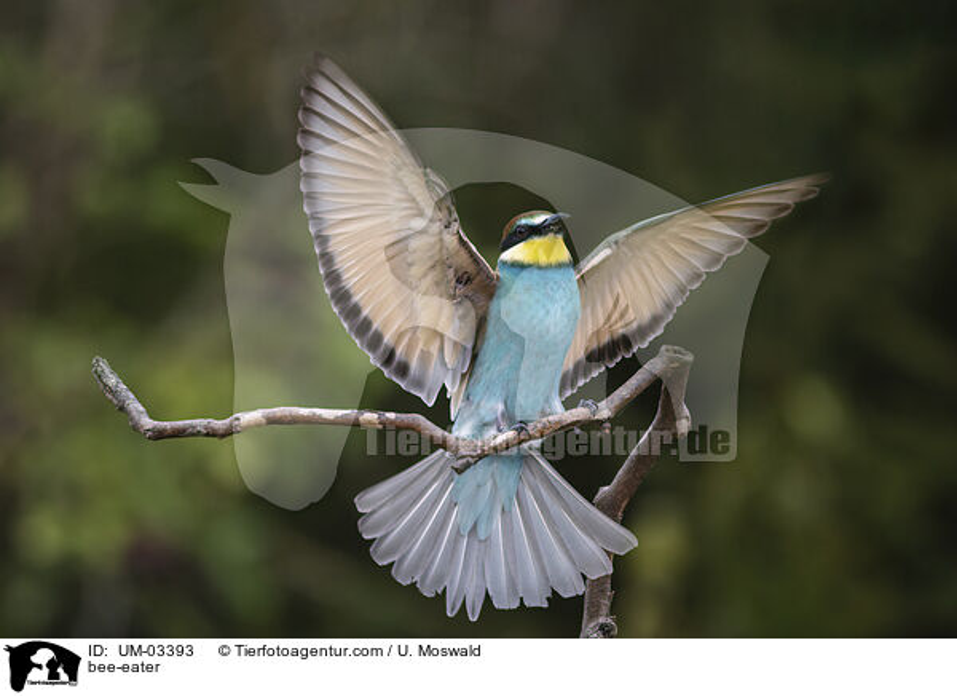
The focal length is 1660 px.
Q: Along the viewing direction, how far away is the spot at (493, 484)?
A: around 1.024 m
Q: What's the depth to the bird?
A: around 0.993 m
Q: The forked branch at pixel (466, 447) — depth?
A: around 0.861 m
